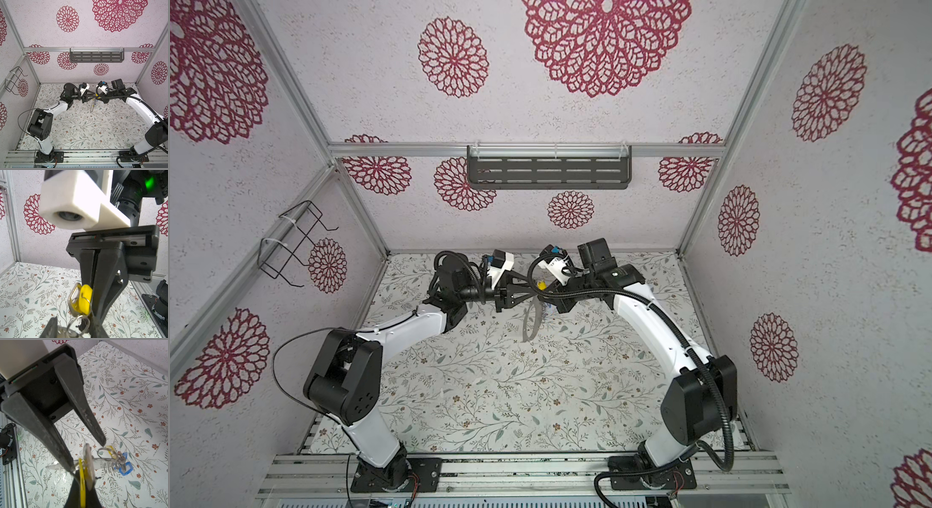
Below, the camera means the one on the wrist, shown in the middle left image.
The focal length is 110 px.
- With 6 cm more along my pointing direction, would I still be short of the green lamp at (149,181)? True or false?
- True.
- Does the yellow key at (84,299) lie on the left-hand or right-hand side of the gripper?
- Right.
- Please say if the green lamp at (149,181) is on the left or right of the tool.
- Right.
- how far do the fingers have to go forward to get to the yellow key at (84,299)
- 0.8 cm.
